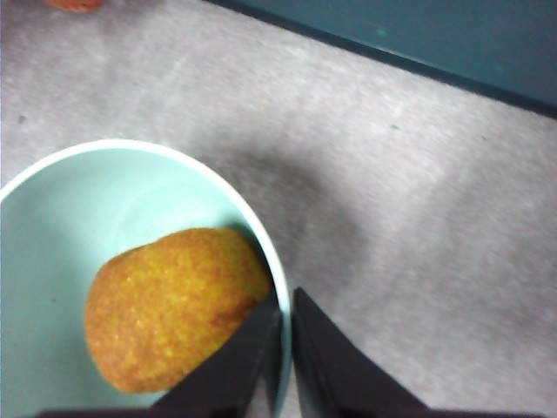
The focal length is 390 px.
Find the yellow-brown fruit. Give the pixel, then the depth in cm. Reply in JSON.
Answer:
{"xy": [170, 308], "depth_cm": 12.1}

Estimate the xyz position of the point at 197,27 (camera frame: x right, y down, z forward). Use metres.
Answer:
(-0.044, -0.090, 0.197)

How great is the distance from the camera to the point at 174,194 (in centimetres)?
15.3

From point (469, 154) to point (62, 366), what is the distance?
0.179 metres

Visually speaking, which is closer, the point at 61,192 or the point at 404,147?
the point at 61,192

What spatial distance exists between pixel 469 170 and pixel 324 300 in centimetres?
7.7

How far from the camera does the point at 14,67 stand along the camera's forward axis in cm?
22.4

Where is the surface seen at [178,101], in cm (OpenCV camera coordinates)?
(-5.2, -5.2, 19.3)

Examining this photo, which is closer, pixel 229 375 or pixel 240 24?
pixel 229 375

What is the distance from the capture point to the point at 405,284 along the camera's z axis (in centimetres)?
15.3

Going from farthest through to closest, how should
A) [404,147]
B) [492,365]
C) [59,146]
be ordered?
[59,146] → [404,147] → [492,365]

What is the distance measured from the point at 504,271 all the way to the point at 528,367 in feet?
0.111

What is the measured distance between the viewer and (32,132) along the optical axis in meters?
0.212

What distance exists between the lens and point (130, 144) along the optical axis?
0.117 m

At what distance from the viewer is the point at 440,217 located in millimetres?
154

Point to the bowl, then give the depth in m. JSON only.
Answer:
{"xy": [86, 200], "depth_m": 0.149}

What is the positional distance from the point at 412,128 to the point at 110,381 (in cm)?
14.6

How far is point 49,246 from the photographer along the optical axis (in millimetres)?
152

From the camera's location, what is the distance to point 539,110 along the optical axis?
0.150 m
